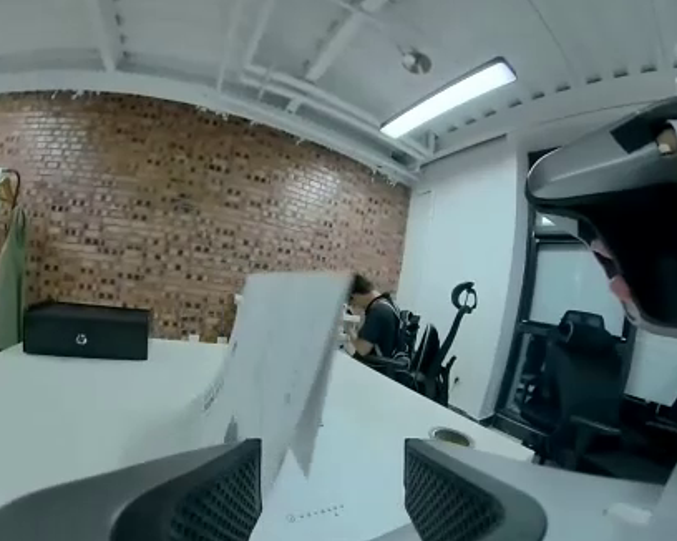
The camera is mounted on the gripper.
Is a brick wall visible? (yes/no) Yes.
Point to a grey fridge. I can't see the grey fridge here.
